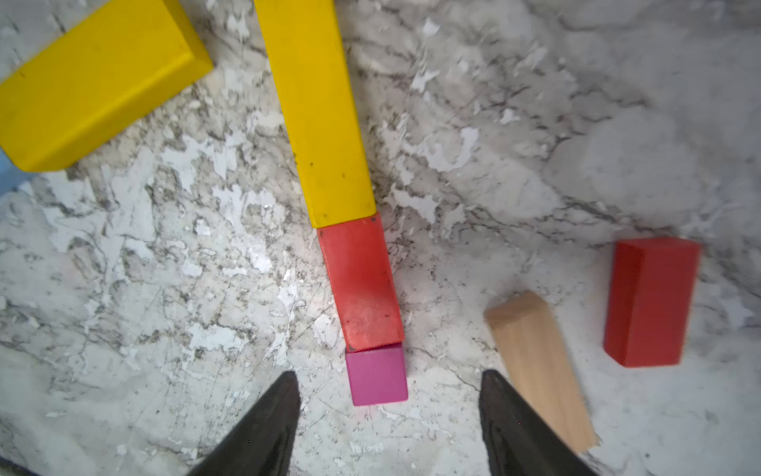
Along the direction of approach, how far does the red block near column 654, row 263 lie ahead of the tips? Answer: 0.045 metres
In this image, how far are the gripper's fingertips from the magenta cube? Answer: 0.042 metres
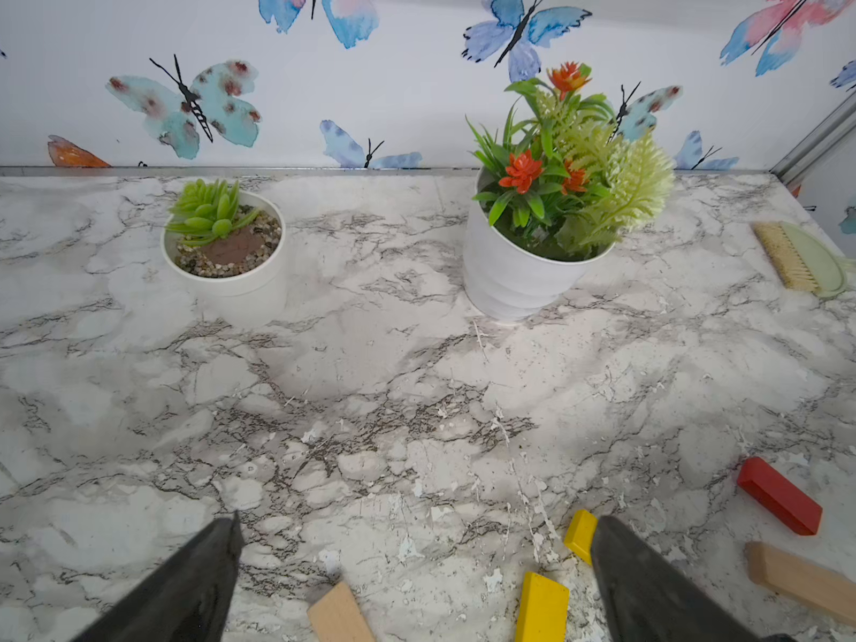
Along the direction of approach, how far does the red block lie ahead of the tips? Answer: 0.170 metres
